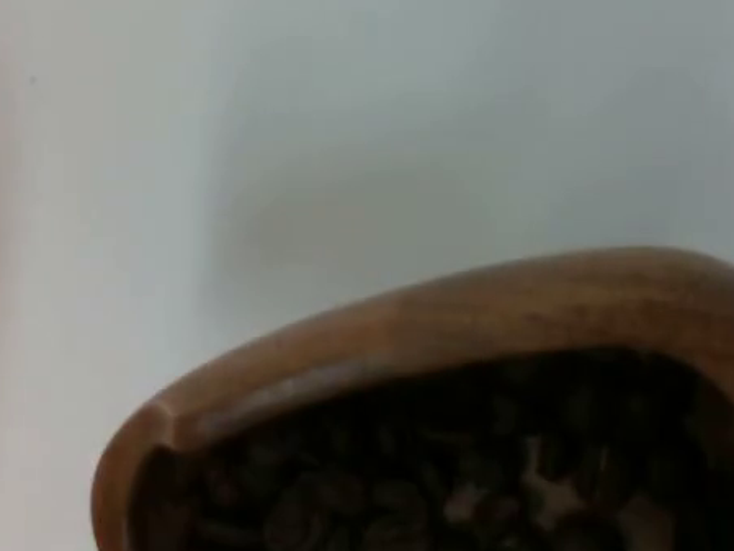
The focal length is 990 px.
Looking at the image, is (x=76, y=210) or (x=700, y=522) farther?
(x=76, y=210)

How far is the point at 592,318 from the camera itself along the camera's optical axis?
0.358ft

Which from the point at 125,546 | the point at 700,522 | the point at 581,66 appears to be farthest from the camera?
the point at 581,66

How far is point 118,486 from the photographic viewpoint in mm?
142

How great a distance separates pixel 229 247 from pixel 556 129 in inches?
2.85

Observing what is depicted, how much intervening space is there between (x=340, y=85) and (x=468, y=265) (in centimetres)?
4.6

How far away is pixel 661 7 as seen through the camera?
197 mm

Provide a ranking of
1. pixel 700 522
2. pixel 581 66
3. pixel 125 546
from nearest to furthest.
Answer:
pixel 700 522 → pixel 125 546 → pixel 581 66

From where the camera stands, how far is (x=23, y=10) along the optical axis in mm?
213

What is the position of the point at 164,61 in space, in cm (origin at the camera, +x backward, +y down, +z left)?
(-21.0, -4.5, 4.2)

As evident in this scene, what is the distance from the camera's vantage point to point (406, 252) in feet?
0.679

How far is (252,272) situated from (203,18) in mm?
53

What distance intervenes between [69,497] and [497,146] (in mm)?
119

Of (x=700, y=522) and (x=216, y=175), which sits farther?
(x=216, y=175)

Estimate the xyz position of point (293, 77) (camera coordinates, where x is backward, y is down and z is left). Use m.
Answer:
(-0.207, -0.041, 0.015)

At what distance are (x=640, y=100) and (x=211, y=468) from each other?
0.115m

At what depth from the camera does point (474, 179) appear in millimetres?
204

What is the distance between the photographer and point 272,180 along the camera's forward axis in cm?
20.9

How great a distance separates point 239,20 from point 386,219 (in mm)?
51

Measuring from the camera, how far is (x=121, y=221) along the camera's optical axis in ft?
0.702

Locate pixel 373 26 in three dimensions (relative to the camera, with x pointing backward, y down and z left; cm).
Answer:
(-20.4, -5.1, -0.1)

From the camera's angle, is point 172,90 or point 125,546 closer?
point 125,546

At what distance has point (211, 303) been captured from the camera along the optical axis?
213mm
